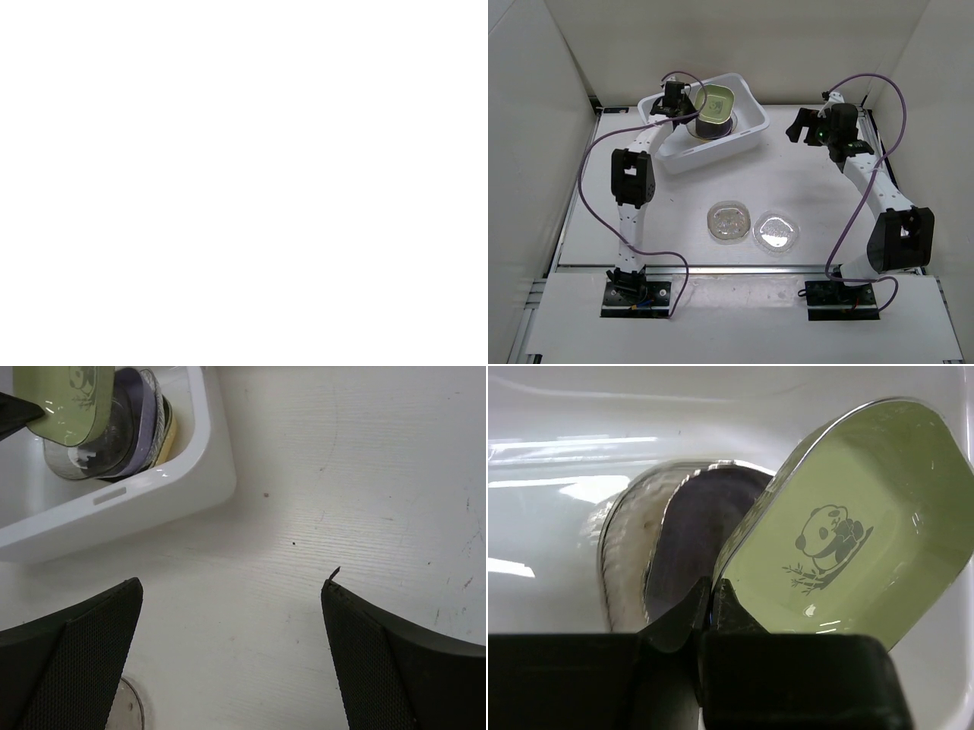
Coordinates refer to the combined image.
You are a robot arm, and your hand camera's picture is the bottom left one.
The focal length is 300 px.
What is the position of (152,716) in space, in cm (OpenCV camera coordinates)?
(-11.3, 21.2, 37.3)

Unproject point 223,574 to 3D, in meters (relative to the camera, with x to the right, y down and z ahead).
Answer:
(-0.024, 0.033, 0.380)

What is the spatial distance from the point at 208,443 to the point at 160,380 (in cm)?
30.9

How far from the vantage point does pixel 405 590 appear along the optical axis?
308 mm

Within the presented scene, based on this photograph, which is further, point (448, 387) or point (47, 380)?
point (47, 380)

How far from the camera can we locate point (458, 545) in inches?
11.81

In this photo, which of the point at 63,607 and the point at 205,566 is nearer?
the point at 205,566

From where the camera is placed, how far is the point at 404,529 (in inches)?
12.60

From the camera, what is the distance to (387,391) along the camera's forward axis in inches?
14.08

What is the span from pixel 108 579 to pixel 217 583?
0.18m

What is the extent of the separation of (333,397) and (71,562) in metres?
0.45

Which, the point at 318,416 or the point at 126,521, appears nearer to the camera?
the point at 126,521

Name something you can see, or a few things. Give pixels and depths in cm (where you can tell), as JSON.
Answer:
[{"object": "white plastic bin", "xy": [112, 509], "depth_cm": 27.9}, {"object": "clear plate", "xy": [129, 705]}, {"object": "green panda plate", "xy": [64, 397], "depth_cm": 36.4}]

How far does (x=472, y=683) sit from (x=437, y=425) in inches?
14.40

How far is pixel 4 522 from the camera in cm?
47.6

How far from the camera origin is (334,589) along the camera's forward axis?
0.13 meters

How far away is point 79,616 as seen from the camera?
3.74 inches

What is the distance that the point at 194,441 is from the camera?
25.5 cm
